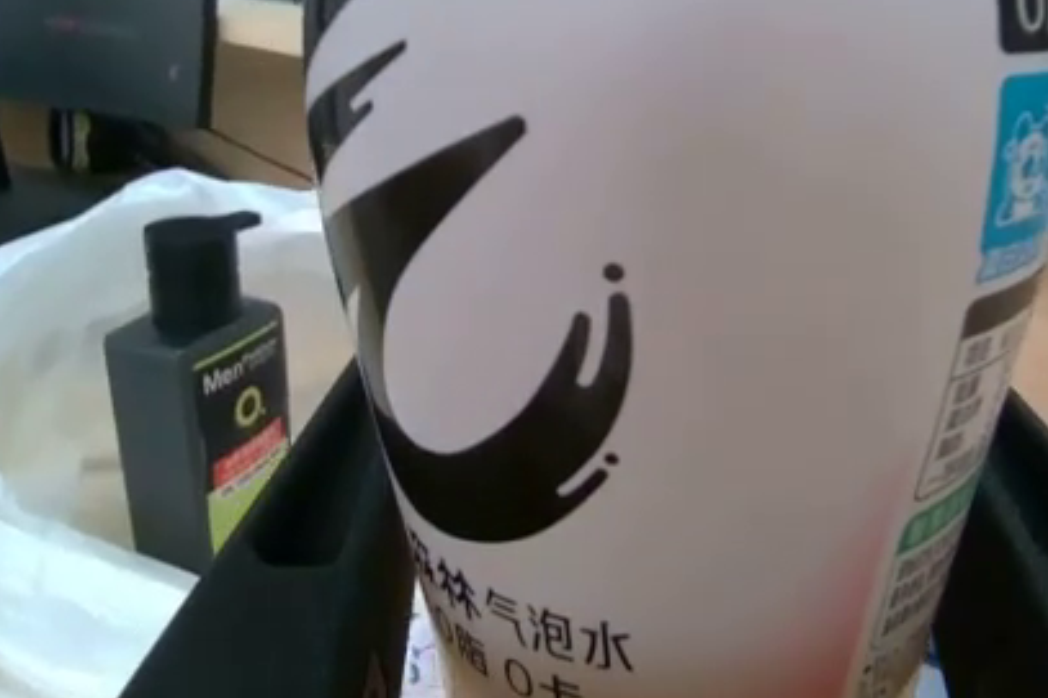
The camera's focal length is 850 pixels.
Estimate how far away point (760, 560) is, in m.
0.069
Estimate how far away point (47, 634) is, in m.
0.259
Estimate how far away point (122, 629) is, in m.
0.267
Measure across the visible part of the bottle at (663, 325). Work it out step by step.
True size ≈ 5.6 cm
Endpoints: (354, 325), (1026, 325)
Apparent size = 1026 − 354 = 672 px
